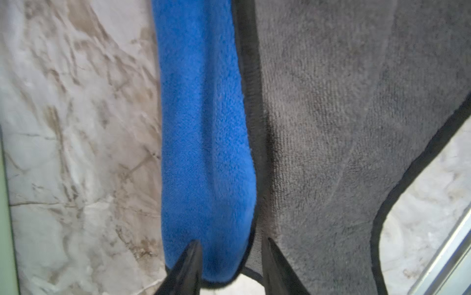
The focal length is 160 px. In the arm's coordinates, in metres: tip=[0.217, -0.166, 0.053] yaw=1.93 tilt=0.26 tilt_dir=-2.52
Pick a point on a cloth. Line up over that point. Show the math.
Cloth: pixel (208, 172)
Going straight down, the gripper lands at: (236, 204)
Error right in the picture ≈ -0.015 m
Error up in the picture ≈ 0.037 m
Picture right, in the arm's axes = (cos(yaw), sin(yaw)) = (cos(1.93), sin(1.93)) = (-0.352, 0.936)
Picture up, in the arm's axes = (-sin(yaw), cos(yaw)) = (-0.936, -0.352)
Move = error right × picture right + error up × picture up = -0.015 × (-0.352, 0.936) + 0.037 × (-0.936, -0.352) = (-0.029, -0.027) m
Target = tip + move = (0.217, -0.166) + (-0.029, -0.027) = (0.188, -0.193) m
Length of the move = √((-0.029)² + (-0.027)²) = 0.040 m
Already lined up (within 0.02 m)? 0.040 ≥ 0.02, so no
